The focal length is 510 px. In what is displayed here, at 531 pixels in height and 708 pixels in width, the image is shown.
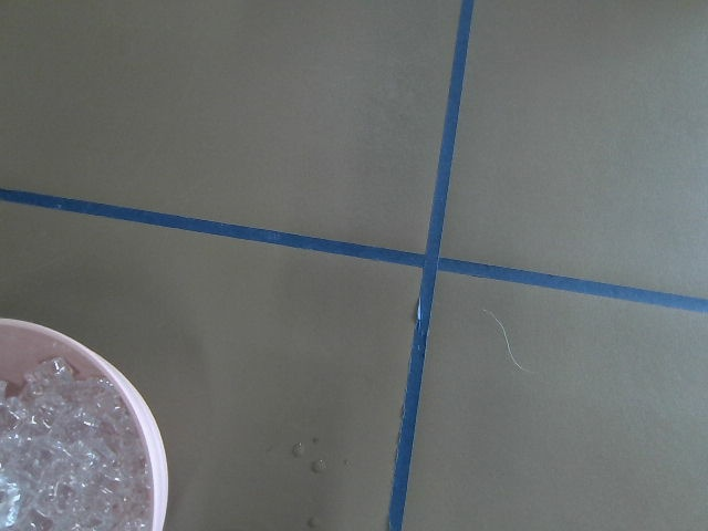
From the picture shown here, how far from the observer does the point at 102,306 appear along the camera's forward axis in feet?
1.239

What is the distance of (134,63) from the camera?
1.385ft

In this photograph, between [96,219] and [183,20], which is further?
[183,20]

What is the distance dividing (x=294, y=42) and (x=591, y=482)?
0.404m

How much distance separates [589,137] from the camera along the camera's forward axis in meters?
0.406

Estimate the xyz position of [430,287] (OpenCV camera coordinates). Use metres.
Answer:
(0.056, 0.017, 0.380)

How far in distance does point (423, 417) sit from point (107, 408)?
0.208 m

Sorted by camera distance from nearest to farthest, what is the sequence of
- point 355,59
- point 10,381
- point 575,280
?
point 10,381 → point 575,280 → point 355,59

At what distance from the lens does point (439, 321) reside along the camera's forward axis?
0.375 metres

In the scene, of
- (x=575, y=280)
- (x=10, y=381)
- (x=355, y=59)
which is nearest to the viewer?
(x=10, y=381)

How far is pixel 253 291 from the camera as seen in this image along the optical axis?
0.380 metres

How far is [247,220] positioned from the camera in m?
0.392

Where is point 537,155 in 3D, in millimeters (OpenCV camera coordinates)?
(143, -85, 403)

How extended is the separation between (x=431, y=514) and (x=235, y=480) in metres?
0.136

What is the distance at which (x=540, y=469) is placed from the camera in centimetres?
35.3

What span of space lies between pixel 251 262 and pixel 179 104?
0.480ft

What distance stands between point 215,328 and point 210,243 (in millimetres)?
64

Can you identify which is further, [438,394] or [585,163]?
[585,163]

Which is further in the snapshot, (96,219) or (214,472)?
(96,219)

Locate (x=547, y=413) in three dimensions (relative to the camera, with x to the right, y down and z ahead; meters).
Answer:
(0.135, 0.105, 0.361)

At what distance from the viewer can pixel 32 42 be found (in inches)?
16.82

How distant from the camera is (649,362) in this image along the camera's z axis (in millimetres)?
368

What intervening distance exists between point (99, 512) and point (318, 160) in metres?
0.279
